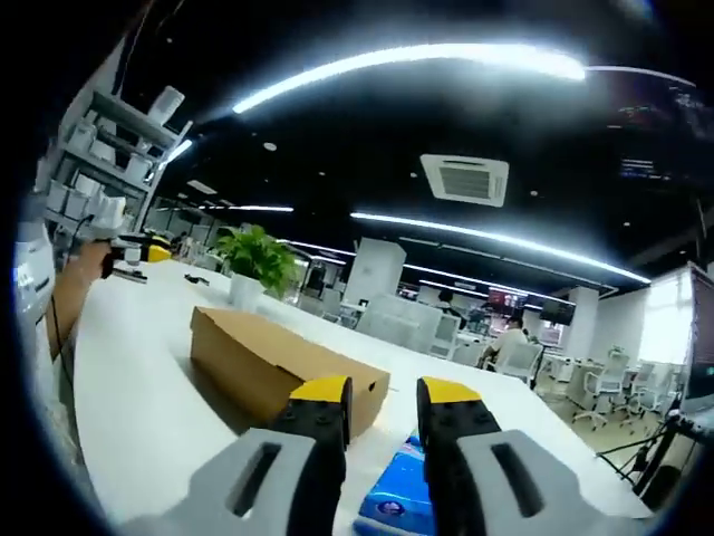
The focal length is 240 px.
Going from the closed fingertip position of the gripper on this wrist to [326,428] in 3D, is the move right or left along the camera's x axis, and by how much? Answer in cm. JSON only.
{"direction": "left", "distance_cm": 2.8}

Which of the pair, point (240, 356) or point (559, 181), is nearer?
point (240, 356)

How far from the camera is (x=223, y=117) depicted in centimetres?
226.3

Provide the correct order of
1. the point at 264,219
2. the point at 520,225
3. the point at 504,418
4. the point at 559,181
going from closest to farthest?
the point at 504,418
the point at 559,181
the point at 520,225
the point at 264,219

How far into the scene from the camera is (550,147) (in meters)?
1.559

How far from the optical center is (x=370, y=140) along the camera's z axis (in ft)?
8.016

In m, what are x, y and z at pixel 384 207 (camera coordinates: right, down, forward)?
(0.139, -1.119, 3.966)

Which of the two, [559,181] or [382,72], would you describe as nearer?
[382,72]

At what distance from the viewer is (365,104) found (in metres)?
1.906

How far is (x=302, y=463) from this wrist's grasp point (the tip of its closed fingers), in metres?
0.090

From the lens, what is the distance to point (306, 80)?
161.9 centimetres

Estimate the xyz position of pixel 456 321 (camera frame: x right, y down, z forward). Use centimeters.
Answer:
(88.5, 54.5, 243.4)

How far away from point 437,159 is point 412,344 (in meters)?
1.923

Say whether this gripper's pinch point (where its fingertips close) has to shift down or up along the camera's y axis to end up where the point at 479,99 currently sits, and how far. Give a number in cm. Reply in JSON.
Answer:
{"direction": "up", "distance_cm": 153.0}

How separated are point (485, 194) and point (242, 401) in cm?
296.3

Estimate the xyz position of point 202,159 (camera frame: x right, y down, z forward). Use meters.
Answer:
(-3.578, -2.312, 3.394)

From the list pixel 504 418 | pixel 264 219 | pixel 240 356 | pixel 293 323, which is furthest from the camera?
pixel 264 219

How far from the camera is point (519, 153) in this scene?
6.055 feet

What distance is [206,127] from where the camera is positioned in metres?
2.464

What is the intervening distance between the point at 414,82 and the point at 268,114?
186.4 centimetres

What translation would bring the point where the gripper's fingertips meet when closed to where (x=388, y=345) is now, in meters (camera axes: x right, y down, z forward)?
(0.047, 0.291, 0.929)

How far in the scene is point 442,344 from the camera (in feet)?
8.050

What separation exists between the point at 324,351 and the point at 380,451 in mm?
170

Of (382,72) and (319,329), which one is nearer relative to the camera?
(319,329)

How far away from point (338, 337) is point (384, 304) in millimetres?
540

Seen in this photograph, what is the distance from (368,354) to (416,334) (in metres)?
0.577

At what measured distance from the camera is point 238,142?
9.389 ft
